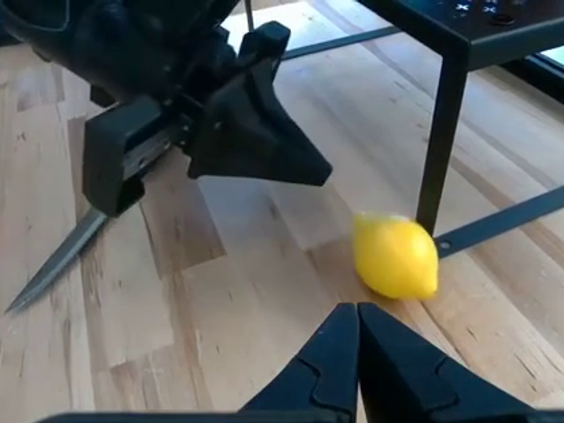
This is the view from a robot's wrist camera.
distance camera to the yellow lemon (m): 0.233
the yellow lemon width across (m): 0.045
